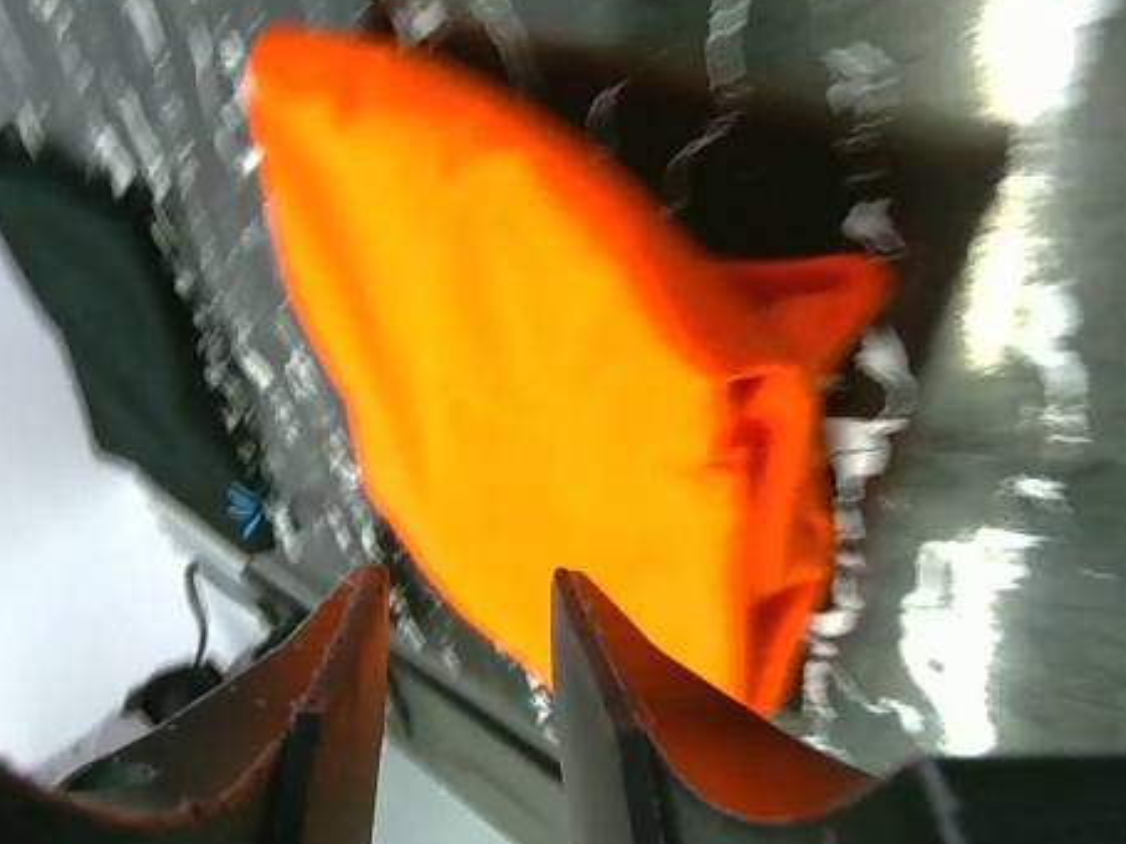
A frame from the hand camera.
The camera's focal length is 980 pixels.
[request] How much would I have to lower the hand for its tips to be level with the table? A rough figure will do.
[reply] Around 5 inches
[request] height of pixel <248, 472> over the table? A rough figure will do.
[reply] Around 0 inches
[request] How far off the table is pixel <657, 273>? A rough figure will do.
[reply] Around 2 inches
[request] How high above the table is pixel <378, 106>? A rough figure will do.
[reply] Around 1 inch
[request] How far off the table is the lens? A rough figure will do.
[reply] Around 7 inches
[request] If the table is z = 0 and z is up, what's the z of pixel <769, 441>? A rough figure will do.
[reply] Around 2 inches
